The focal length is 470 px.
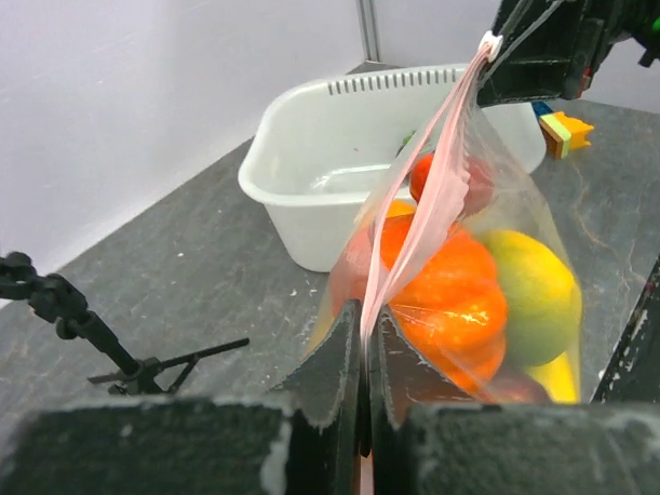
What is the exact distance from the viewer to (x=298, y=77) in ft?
3.214

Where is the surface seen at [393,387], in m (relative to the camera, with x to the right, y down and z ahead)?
(0.011, 0.024, 0.078)

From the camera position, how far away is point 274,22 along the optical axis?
2.930 ft

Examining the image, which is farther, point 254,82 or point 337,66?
point 337,66

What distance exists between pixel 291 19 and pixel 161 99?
0.311 metres

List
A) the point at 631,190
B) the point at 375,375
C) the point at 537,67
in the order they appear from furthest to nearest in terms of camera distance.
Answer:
1. the point at 631,190
2. the point at 537,67
3. the point at 375,375

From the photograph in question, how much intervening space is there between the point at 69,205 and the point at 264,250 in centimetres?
31.9

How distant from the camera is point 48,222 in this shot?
73.1cm

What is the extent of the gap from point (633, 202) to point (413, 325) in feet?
1.900

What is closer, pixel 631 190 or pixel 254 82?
pixel 631 190

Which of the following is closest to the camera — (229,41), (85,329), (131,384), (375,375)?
(375,375)

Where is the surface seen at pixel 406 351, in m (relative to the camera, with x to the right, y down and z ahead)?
(0.016, 0.022, 0.096)

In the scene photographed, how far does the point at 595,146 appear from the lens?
0.685 metres

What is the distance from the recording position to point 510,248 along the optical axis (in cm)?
19.8

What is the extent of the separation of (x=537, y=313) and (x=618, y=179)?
552 millimetres

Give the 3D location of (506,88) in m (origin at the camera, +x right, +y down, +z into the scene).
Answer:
(0.108, -0.098, 0.277)

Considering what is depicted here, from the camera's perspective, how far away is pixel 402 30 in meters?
1.009

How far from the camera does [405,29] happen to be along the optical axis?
3.282ft

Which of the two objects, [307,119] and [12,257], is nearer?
[12,257]

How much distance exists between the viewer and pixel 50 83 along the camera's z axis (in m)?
0.672

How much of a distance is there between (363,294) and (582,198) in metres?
0.585

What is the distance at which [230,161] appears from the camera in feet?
2.820

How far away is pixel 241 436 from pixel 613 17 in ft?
1.119
